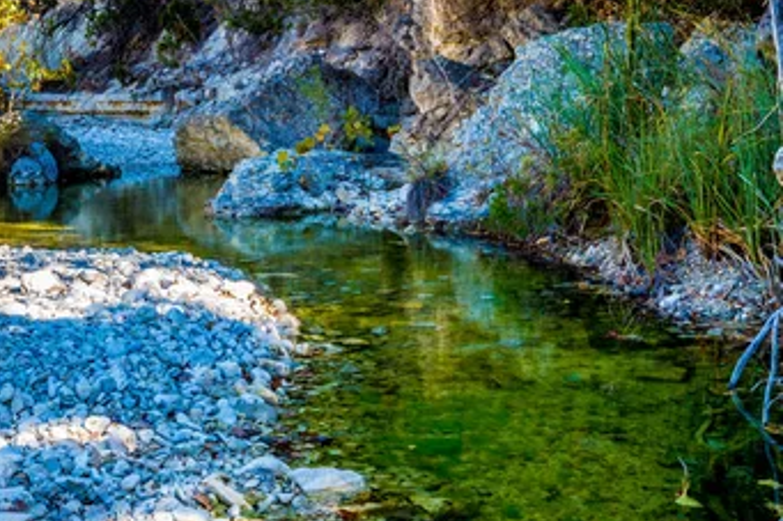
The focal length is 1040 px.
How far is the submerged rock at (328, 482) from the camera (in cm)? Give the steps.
Edges: (292, 480), (365, 483)
Physical span ≈ 27.7 cm
Span in pixels = √((365 − 292)² + (483 − 480)²) = 73 px
Depth = focal length × physical span / span in pixels = 1040 × 27.7 / 73 = 394.6 cm
